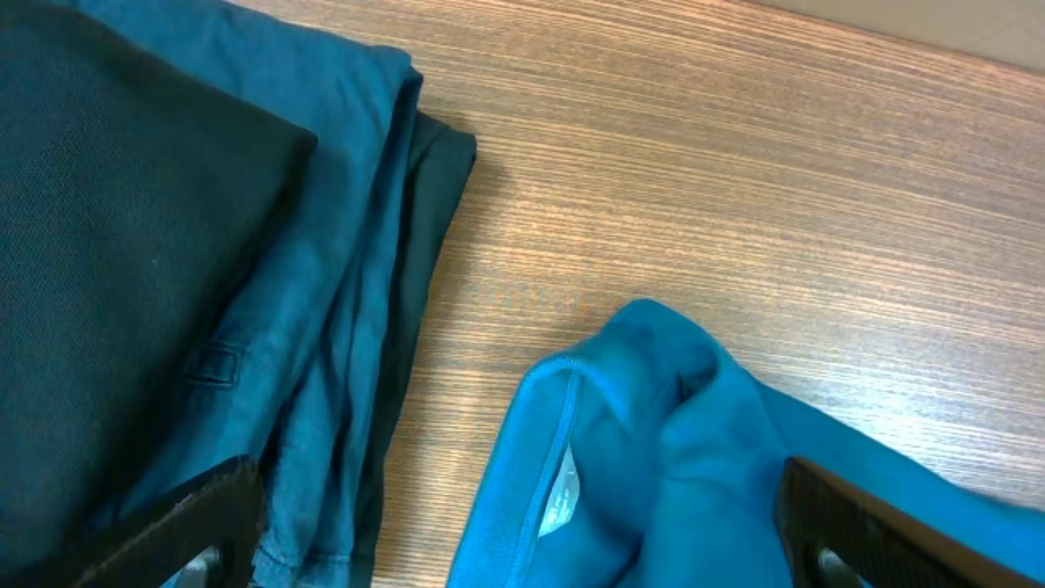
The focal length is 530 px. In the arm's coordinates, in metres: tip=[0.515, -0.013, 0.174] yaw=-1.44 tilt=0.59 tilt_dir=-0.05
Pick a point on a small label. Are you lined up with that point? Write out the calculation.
Small label: pixel (564, 512)
Where the gripper would land: (478, 401)
Offset right in the image: about 0.040 m
Offset up in the image: about -0.049 m
Image right, in the arm's axes = (cos(yaw), sin(yaw)) = (cos(-1.44), sin(-1.44)) = (0.130, -0.991)
Image up, in the arm's axes = (-sin(yaw), cos(yaw)) = (0.991, 0.130)
Move = offset right * image right + offset up * image up = 0.040 * (0.130, -0.991) + (-0.049) * (0.991, 0.130) = (-0.043, -0.046) m
Goal = tip + move = (0.515, -0.013) + (-0.043, -0.046) = (0.472, -0.059) m
Length of the move = sqrt((-0.043)^2 + (-0.046)^2) = 0.063 m
Lined up (within 0.02 m)? 0.063 >= 0.02, so no
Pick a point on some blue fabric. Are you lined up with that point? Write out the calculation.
Blue fabric: pixel (278, 384)
Where the gripper would land: (478, 401)
Offset right in the image: about -0.075 m
Offset up in the image: about 0.013 m
Image right, in the arm's axes = (cos(yaw), sin(yaw)) = (cos(-1.44), sin(-1.44)) = (0.130, -0.991)
Image up, in the arm's axes = (-sin(yaw), cos(yaw)) = (0.991, 0.130)
Move = offset right * image right + offset up * image up = -0.075 * (0.130, -0.991) + 0.013 * (0.991, 0.130) = (0.003, 0.076) m
Goal = tip + move = (0.515, -0.013) + (0.003, 0.076) = (0.518, 0.063) m
Length of the move = sqrt(0.003^2 + 0.076^2) = 0.076 m
Lined up (within 0.02 m)? 0.076 >= 0.02, so no
